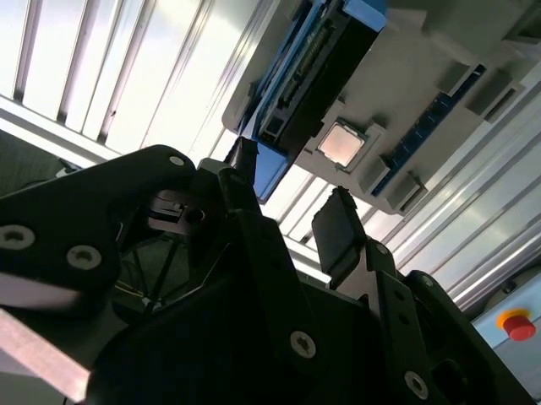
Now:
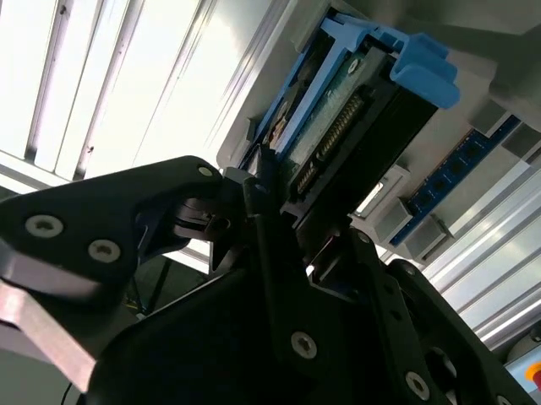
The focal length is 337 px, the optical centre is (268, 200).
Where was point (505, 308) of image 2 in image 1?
[479, 264]
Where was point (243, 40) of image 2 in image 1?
[245, 15]
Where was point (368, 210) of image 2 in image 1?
[352, 165]
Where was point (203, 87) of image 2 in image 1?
[211, 57]
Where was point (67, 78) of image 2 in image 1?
[96, 49]
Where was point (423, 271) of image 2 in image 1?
[405, 227]
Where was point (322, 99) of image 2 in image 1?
[303, 44]
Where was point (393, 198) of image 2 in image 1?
[374, 155]
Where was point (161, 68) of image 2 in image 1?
[176, 40]
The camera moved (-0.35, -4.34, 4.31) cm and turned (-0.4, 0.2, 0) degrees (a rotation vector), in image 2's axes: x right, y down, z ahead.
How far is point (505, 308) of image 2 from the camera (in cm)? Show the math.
In image 1: (479, 264)
Lens distortion: small
Without the rotation = (479, 264) rotated by (0.4, -0.2, 0) degrees = (477, 261)
Disparity in y = 261 − 308 = -47 px
Pixels from centre = 261 − 200 = 61 px
Depth = (focal length × move down − pixels from centre × move ahead) / disparity = (337 × (-4.34) − 61 × 4.31) / (-47) = (-1462.58 − 262.91) / (-47) = -1725.49 / (-47) = 36.7 cm
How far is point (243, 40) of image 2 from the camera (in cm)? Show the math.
In image 1: (245, 15)
Lens distortion: small
Without the rotation = (245, 15) rotated by (0.4, -0.2, 0) degrees = (244, 12)
Disparity in y = 12 − 40 = -28 px
Pixels from centre = 12 − 200 = -188 px
Depth = (focal length × move down − pixels from centre × move ahead) / disparity = (337 × (-4.34) − (-188) × 4.31) / (-28) = (-1462.58 − (-810.28)) / (-28) = -652.3 / (-28) = 23.3 cm
